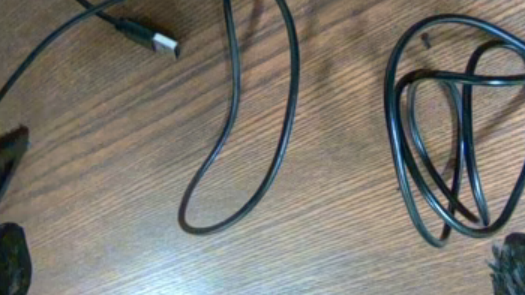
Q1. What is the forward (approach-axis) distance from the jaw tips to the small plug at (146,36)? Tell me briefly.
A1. About 6.2 inches, forward only.

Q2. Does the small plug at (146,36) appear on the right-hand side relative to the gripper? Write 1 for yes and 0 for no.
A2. 0

